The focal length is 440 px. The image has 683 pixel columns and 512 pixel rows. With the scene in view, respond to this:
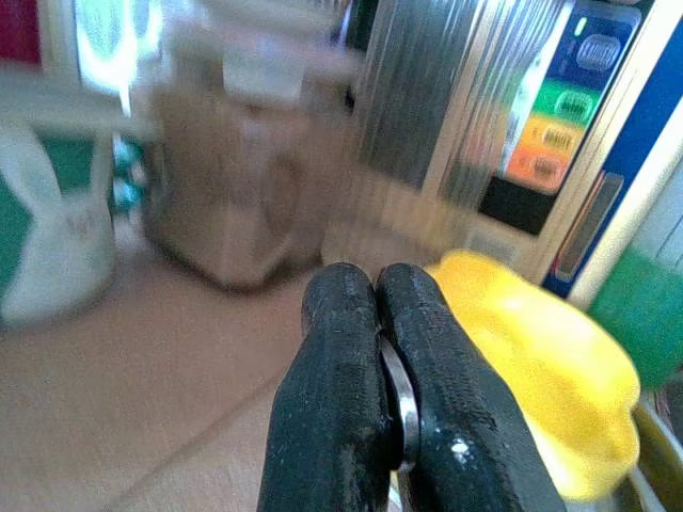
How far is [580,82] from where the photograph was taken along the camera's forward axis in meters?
0.247

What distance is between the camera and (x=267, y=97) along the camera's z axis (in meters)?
0.212

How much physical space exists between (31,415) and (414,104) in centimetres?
24.1

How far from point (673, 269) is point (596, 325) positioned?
0.066 m

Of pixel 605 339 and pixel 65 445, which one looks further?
pixel 605 339

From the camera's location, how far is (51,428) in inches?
6.65

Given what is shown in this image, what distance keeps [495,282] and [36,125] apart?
0.234m

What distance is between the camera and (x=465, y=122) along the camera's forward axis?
263 mm

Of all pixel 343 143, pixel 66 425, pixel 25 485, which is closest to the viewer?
pixel 25 485

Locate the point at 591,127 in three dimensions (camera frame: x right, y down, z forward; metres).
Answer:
(0.146, -0.075, 0.251)

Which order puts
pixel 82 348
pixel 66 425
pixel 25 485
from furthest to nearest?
pixel 82 348
pixel 66 425
pixel 25 485

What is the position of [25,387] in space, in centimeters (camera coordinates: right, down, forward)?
(-13.5, 5.7, 18.1)

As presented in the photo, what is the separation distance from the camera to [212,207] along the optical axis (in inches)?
9.41

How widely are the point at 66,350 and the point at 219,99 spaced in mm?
142

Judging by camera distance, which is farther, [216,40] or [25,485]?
[216,40]

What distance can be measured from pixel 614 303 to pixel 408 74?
19.4 cm

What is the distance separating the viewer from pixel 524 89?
0.260 m

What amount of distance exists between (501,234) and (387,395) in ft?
0.850

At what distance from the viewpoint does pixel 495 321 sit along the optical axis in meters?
0.246

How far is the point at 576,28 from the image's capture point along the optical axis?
0.240 meters

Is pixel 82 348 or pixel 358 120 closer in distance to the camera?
pixel 82 348

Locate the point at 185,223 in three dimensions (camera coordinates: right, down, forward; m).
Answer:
(-0.095, -0.018, 0.256)

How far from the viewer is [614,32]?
233 mm
